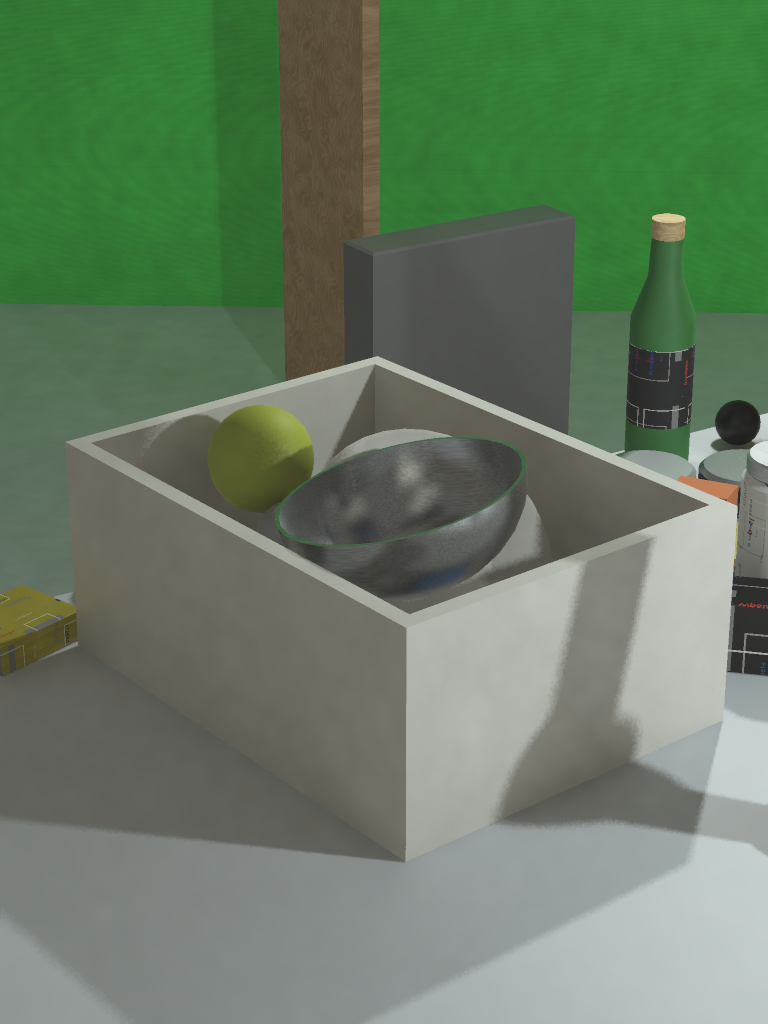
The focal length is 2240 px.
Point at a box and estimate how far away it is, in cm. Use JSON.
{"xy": [33, 627], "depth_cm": 171.0}
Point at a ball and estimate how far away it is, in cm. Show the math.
Pixel: (737, 422)
Edge pixels: (715, 422), (760, 422)
Apparent size = 760 − 715 = 45 px
Actual size ≈ 4.2 cm
Depth = focal length × actual size ÷ apparent size = 2240 × 4.2 ÷ 45 = 209.1 cm
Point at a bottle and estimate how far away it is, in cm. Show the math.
Pixel: (662, 348)
Edge pixels: (656, 450), (669, 214)
Apparent size = √((669 − 656)² + (450 − 214)²) = 236 px
Actual size ≈ 21.8 cm
Depth = focal length × actual size ÷ apparent size = 2240 × 21.8 ÷ 236 = 206.9 cm
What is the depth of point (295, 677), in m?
1.503
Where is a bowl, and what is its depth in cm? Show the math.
Pixel: (407, 507)
Edge pixels: (285, 545), (525, 497)
Apparent size = √((525 − 285)² + (545 − 497)²) = 245 px
Actual size ≈ 16.5 cm
Depth = focal length × actual size ÷ apparent size = 2240 × 16.5 ÷ 245 = 150.9 cm
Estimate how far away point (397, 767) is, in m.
1.434
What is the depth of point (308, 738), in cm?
150.9
